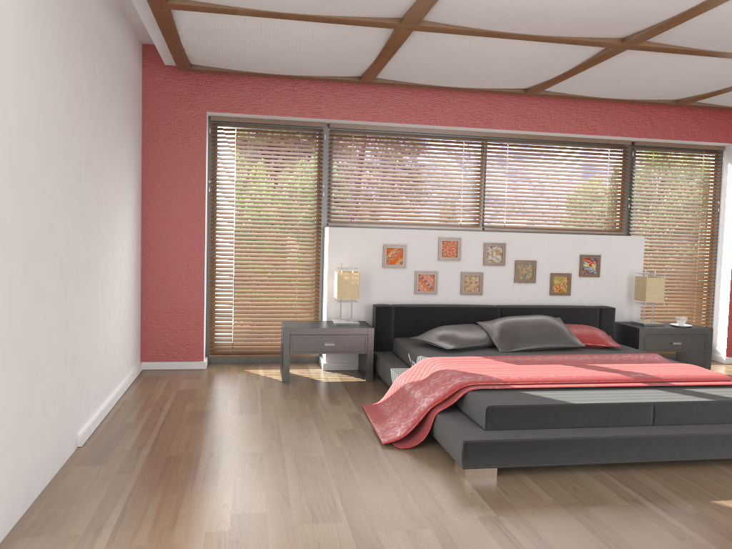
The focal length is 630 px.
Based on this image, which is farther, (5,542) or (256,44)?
(256,44)

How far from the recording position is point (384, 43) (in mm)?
4068

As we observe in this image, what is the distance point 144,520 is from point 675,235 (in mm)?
5476

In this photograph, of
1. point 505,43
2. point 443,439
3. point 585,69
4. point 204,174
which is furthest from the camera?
point 204,174

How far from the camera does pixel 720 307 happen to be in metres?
6.20

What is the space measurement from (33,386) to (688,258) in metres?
5.78

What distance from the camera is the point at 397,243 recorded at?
537cm

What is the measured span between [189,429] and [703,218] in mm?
5202

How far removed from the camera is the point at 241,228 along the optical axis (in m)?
5.47

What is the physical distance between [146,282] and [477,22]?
3.22 meters

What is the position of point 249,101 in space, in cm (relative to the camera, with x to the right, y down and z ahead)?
(-95, -142, 517)

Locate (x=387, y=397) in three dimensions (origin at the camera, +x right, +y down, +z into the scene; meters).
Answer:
(0.14, 0.81, 4.15)

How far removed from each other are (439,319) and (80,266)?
2.93 meters

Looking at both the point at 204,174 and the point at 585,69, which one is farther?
the point at 204,174

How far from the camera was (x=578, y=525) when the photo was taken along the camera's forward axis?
2548mm

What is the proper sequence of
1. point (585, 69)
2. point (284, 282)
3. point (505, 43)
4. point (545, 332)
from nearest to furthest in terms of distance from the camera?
point (505, 43) < point (585, 69) < point (545, 332) < point (284, 282)

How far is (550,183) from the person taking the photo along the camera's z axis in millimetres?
5866

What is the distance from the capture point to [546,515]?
104 inches

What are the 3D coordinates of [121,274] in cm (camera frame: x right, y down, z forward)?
(-168, 0, 436)

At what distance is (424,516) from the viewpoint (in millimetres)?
2594

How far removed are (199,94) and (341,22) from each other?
1.88m

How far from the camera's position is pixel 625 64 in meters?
4.35
